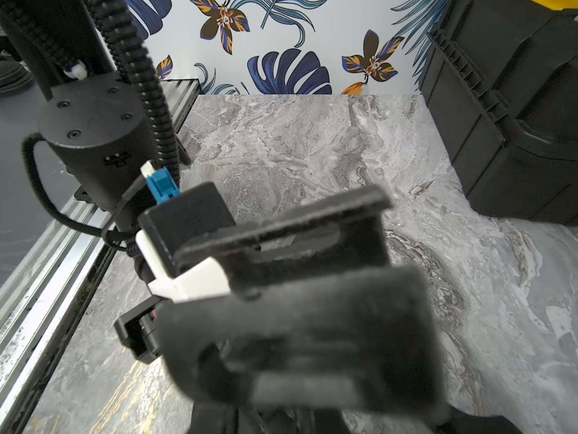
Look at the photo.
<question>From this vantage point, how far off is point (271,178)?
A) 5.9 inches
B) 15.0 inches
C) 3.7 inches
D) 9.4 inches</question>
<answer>B</answer>
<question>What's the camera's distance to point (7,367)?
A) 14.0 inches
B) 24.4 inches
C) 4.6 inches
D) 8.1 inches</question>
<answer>D</answer>
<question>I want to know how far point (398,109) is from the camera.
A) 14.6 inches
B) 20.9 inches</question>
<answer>B</answer>
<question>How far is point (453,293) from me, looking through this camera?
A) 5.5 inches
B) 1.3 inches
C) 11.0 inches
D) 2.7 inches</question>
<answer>C</answer>
